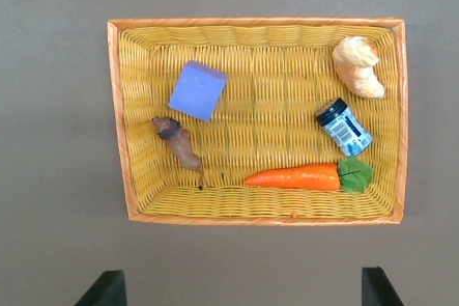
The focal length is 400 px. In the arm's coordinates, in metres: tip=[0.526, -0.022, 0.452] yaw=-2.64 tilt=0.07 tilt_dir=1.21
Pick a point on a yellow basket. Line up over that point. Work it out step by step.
Yellow basket: at (263, 127)
Going straight down, the gripper lands at: (277, 119)
Offset right in the image ≈ -0.022 m
Offset up in the image ≈ -0.011 m
Image right, in the arm's axes = (cos(yaw), sin(yaw)) = (cos(-2.64), sin(-2.64)) = (-0.877, -0.481)
Image up, in the arm's axes = (-sin(yaw), cos(yaw)) = (0.481, -0.877)
Move = offset right × image right + offset up × image up = -0.022 × (-0.877, -0.481) + (-0.011) × (0.481, -0.877) = (0.014, 0.020) m
Target = tip + move = (0.526, -0.022) + (0.014, 0.020) = (0.540, -0.002) m
Length of the move = √(0.014² + 0.020²) = 0.024 m
Lined up before the move (within 0.02 m)? 0.024 ≥ 0.02, so no
